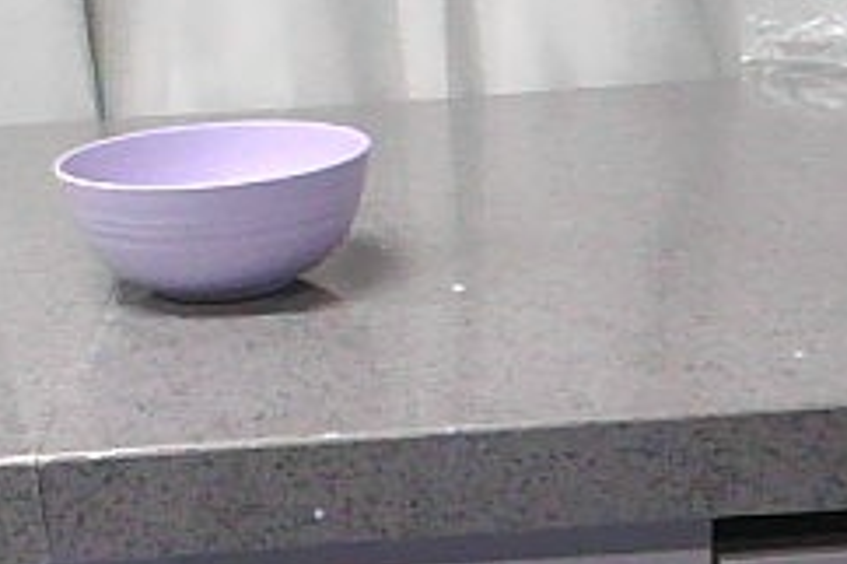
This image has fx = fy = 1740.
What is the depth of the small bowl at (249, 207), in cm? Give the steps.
Real size ≈ 11.3 cm
Edges: (80, 223), (359, 198)
Apparent size = √((359 - 80)² + (223 - 198)²) = 280 px
Depth = focal length × real size / apparent size = 1740 × 11.3 / 280 = 70.2 cm
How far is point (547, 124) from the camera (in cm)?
105.7
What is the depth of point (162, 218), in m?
0.680
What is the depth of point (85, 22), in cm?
114.9
